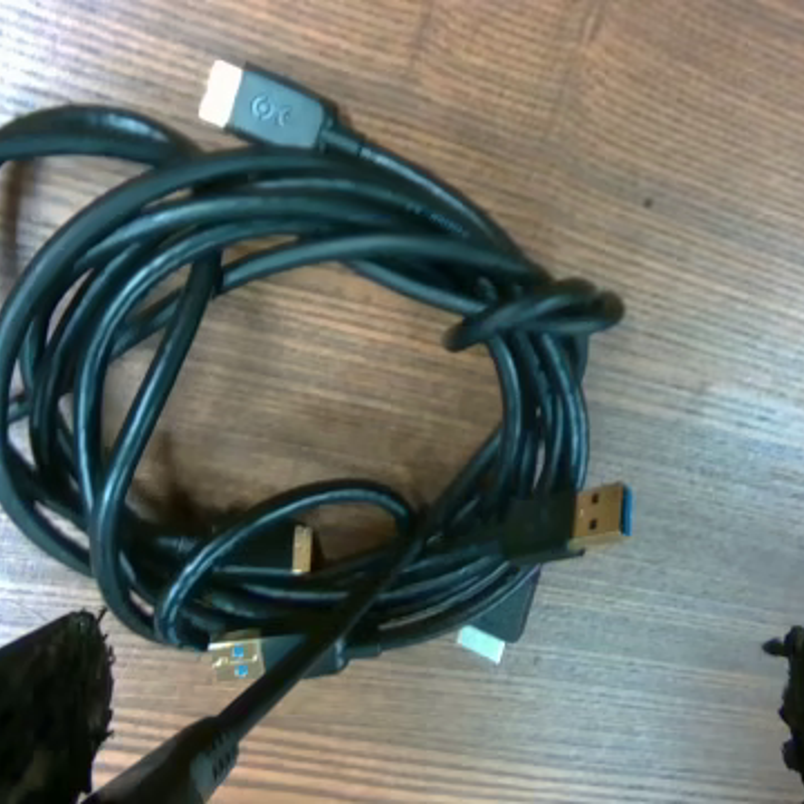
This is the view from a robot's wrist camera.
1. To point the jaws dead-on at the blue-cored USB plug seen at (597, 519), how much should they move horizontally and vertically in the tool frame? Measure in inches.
1.2 in right, then 0.8 in down.
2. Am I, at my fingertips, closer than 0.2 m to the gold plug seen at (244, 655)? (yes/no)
Yes.
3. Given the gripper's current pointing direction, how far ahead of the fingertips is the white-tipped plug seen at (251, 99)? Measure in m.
0.098 m.
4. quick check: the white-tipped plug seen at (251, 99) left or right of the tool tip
Left.
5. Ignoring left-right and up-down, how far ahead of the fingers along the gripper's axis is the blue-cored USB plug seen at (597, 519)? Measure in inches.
2.4 in.
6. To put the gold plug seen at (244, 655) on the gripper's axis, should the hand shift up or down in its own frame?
Down.
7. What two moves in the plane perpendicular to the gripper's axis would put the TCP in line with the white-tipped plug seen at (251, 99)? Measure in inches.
1.8 in left, then 2.5 in up.
